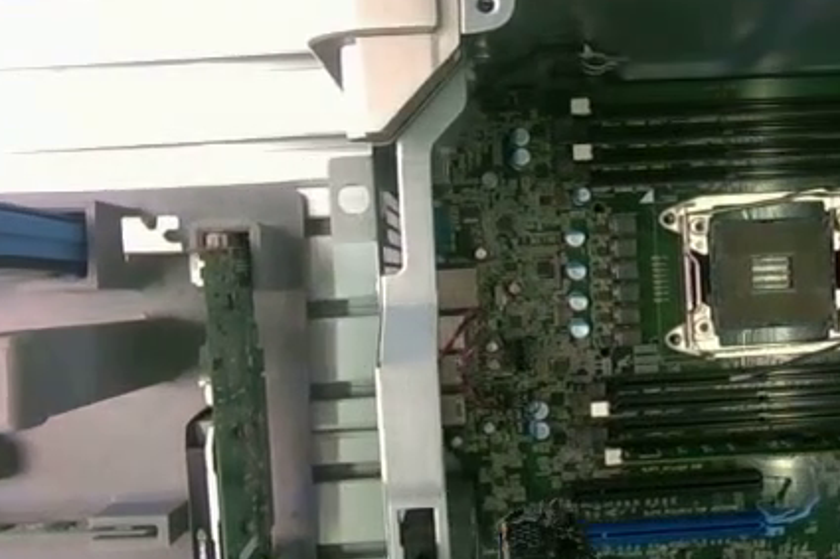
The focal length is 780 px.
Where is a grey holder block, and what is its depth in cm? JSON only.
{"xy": [2, 382], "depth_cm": 22.8}
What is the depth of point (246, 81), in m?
0.371
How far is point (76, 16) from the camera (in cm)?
36.8
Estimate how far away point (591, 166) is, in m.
0.352
